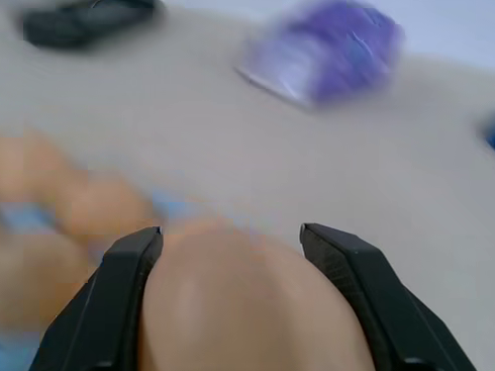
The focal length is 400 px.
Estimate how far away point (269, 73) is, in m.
0.438
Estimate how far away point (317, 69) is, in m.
0.391
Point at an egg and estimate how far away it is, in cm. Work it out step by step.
Location: (256, 367)
Edge pixels: (139, 340), (365, 340)
Apparent size = 365 − 139 = 226 px
Actual size ≈ 3.6 cm
Distance from the camera = focal length × actual size / apparent size = 400 × 3.6 / 226 = 6.4 cm
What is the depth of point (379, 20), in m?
0.405
